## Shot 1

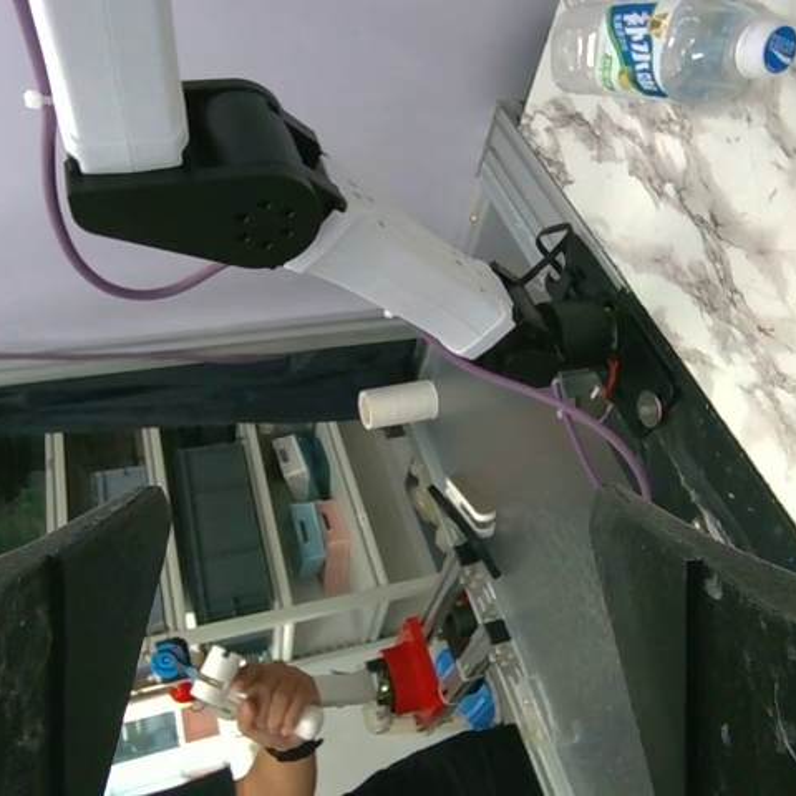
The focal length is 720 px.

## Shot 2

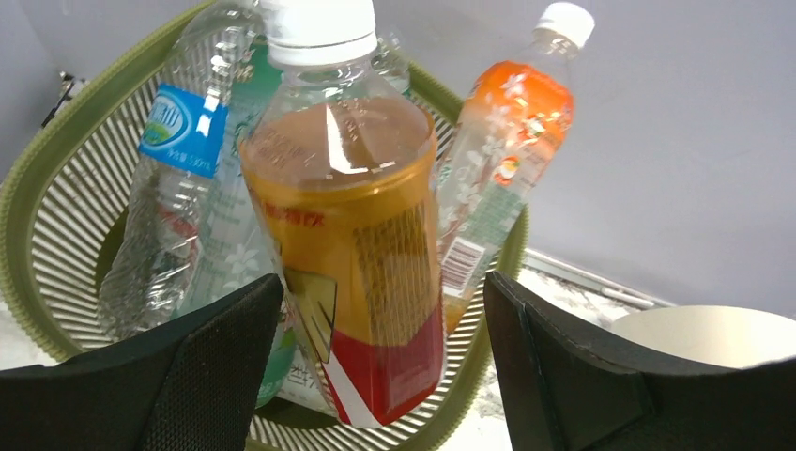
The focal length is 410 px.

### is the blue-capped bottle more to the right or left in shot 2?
left

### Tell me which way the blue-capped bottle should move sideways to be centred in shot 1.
left

